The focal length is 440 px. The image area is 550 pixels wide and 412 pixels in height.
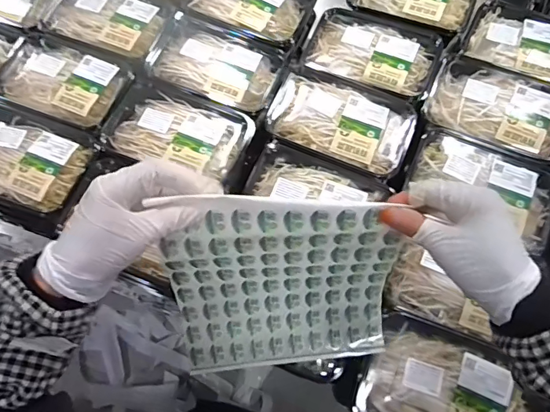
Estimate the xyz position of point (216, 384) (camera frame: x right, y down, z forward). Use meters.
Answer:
(-0.202, 0.621, 1.539)

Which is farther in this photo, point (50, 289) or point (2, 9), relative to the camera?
point (2, 9)

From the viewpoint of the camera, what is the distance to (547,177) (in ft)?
1.879

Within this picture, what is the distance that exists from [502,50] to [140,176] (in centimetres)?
58.3

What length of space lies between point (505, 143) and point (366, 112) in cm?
18.8

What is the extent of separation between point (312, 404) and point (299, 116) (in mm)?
1211

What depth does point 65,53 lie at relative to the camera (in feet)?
2.173

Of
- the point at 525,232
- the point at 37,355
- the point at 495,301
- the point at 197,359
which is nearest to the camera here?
the point at 495,301

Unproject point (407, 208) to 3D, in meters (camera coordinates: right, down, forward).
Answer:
(0.101, 0.002, 0.337)

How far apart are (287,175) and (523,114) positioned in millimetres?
328

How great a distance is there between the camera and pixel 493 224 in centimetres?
31.7

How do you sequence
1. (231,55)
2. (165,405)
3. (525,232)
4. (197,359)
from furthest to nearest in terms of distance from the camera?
(165,405) > (231,55) > (525,232) > (197,359)

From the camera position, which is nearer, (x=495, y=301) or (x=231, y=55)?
(x=495, y=301)

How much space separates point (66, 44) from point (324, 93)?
39.7 centimetres

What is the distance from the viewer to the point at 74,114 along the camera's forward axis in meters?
0.622

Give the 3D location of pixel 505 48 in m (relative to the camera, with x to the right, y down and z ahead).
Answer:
(0.341, -0.232, 0.654)

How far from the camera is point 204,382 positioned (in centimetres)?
152.5

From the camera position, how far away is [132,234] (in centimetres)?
32.6

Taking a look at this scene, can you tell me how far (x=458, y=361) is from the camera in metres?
0.491

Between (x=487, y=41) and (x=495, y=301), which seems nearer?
(x=495, y=301)

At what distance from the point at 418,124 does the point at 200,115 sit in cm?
29.5

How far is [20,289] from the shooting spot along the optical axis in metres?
0.313

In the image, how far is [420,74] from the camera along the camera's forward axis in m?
0.633
